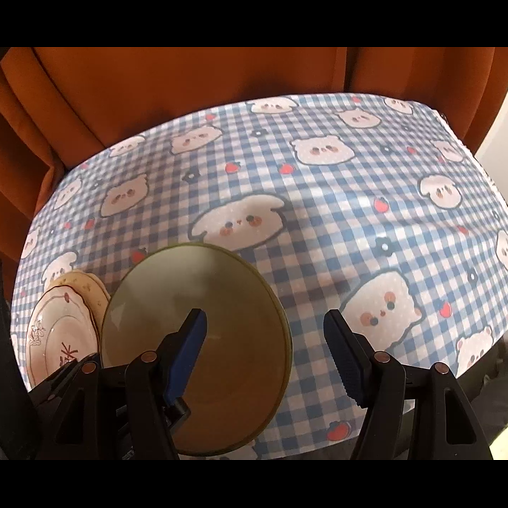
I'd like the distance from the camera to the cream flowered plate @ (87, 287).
It's 195 mm away.
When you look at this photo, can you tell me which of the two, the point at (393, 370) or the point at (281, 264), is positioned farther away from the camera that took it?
The point at (281, 264) is more distant.
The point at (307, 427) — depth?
It's roughly 153 mm from the lens.
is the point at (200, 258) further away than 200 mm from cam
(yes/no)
no
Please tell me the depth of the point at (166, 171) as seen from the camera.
That's 322 mm.
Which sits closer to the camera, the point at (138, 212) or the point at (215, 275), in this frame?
The point at (215, 275), I think.
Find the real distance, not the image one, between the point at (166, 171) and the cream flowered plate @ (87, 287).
I get 218 mm.
